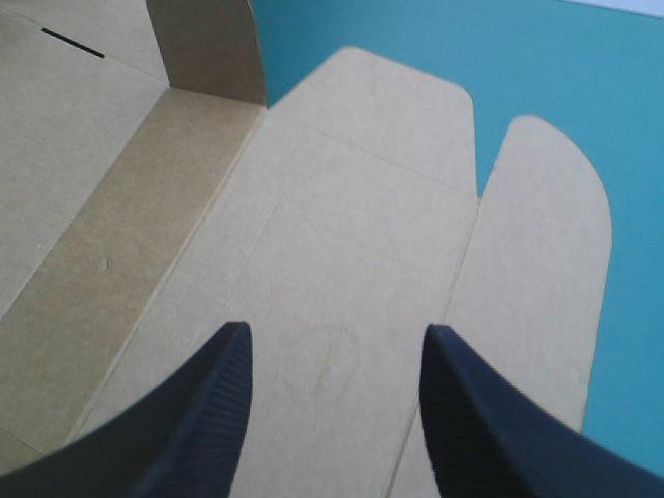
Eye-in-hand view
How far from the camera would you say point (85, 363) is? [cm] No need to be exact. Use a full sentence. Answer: Point (85, 363) sits 33 cm from the camera.
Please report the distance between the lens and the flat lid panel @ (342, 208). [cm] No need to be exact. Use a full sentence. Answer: The flat lid panel @ (342, 208) appears at a camera distance of 39 cm.
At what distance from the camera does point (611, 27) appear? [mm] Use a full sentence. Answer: From where the picture was taken, point (611, 27) is about 479 mm away.
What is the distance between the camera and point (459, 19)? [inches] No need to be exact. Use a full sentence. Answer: The camera is separated from point (459, 19) by 19 in.
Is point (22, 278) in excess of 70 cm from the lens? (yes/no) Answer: no
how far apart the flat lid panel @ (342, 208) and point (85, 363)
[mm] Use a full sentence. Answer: Measured point to point, the flat lid panel @ (342, 208) and point (85, 363) are 203 mm apart.
